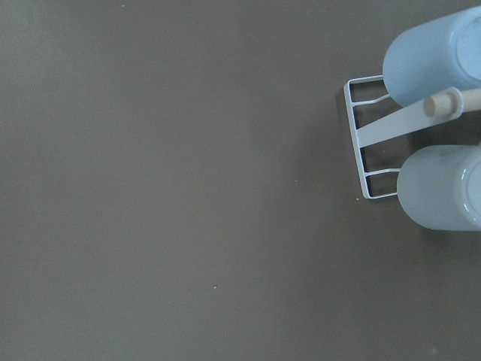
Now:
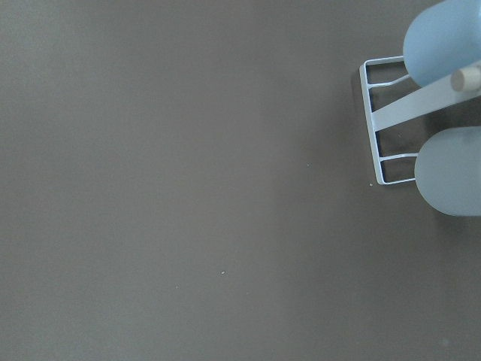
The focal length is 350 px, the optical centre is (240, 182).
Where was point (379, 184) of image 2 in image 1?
[365, 198]
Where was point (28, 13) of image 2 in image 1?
[21, 37]
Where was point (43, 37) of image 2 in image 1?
[37, 61]
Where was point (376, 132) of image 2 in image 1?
[361, 149]
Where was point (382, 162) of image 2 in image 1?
[367, 177]
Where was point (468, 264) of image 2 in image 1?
[453, 274]
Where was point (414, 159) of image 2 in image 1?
[397, 174]
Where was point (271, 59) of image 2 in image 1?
[259, 79]
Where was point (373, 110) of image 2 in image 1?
[358, 127]
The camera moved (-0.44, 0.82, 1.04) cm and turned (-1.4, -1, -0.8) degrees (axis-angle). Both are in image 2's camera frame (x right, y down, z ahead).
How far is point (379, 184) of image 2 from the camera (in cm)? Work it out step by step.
In image 1: (365, 198)
Lens distortion: small
With the camera's turn undone = (365, 198) rotated by (1.4, 1, 0.8) degrees = (372, 191)
Shift in x = 372 - 379 = -7 px, too small to triangulate
Estimated depth ≈ 37.6 cm
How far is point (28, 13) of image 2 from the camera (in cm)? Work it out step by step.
In image 1: (21, 37)
Lens distortion: small
With the camera's turn undone = (21, 37) rotated by (1.4, 1, 0.8) degrees = (29, 25)
Shift in y = 25 - 13 = 12 px
Pixels from centre = 25 - 182 = -157 px
Depth = (focal length * move down - pixels from centre * move ahead) / shift = (350 * 0.82 - (-157) * 1.04) / 12 = (287 - (-163.28)) / 12 = 450.28 / 12 = 37.5 cm
